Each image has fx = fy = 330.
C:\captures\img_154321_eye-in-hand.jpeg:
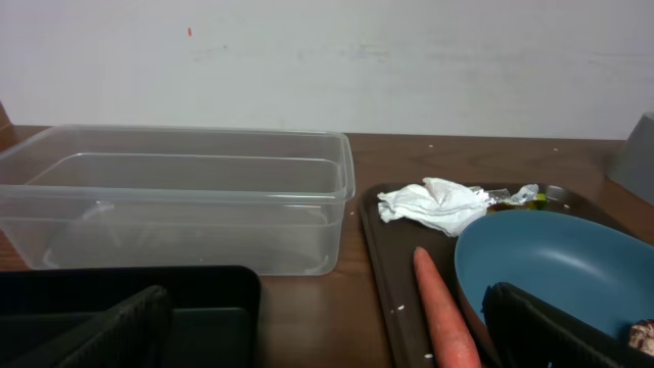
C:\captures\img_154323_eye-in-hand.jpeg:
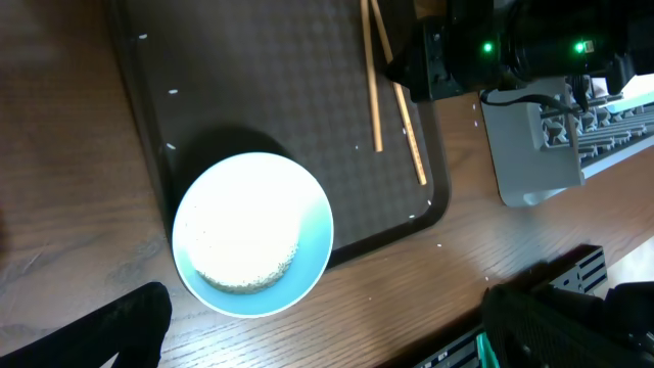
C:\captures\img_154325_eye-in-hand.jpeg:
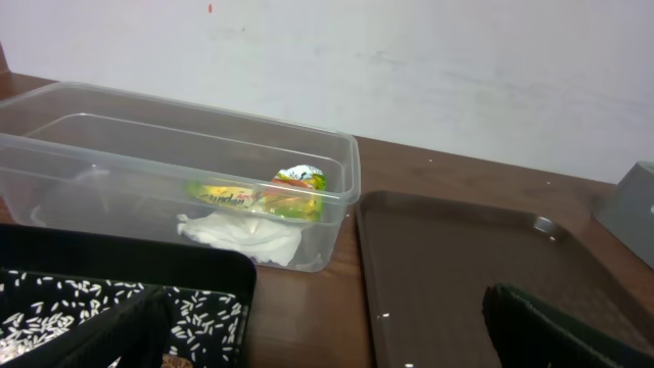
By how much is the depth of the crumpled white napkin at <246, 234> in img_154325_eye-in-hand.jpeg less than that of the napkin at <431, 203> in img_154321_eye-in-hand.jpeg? 9.3 cm
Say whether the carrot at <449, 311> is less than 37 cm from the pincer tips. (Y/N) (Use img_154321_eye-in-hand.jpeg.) Y
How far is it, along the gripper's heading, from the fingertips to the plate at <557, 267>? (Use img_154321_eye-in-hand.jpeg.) 18.4 cm
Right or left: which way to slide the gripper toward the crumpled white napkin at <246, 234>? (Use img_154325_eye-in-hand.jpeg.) left
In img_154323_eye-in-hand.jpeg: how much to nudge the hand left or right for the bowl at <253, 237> left: 6.2 cm
